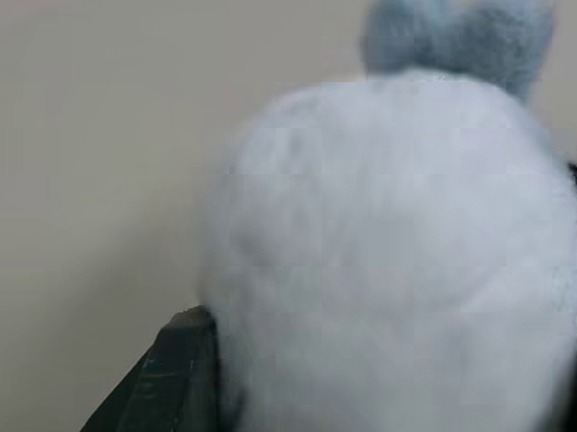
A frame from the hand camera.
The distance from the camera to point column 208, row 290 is 7.9 centimeters.
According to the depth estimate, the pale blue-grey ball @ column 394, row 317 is 6.8 centimeters from the camera.
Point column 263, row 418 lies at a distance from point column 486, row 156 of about 4.5 centimeters.
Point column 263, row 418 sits 7.4 centimeters from the camera.
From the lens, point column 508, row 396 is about 6.9 centimeters away.
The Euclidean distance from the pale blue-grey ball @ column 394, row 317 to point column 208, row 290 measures 2.6 centimeters.
